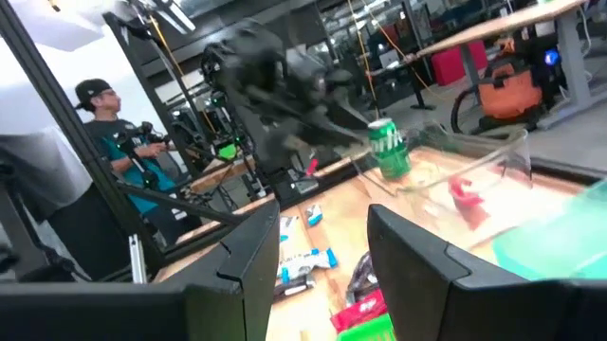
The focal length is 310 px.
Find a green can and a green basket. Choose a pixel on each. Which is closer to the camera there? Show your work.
Green can: at (389, 148), depth ~ 62.2 cm
Green basket: at (380, 323), depth ~ 25.9 cm
Depths: 25.9 < 62.2
Answer: green basket
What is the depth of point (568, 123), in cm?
243.8
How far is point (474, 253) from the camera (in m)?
0.363
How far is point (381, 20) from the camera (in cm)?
439.6
